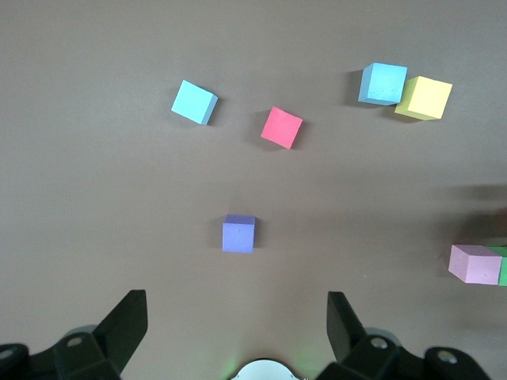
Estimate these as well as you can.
Are the fingers to the right of the pink block seen at column 282, row 126?
Answer:
nope
If someone slid the pink block seen at column 282, row 126 over to the purple cube seen at column 238, row 229, would it travel up or down in the frame?
Answer:
down
